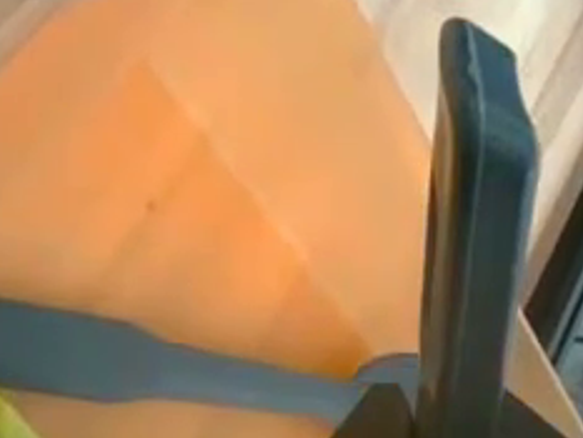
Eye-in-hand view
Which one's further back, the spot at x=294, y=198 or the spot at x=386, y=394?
the spot at x=294, y=198
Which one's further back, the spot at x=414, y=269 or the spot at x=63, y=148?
the spot at x=414, y=269
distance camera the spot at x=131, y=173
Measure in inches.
8.5 in
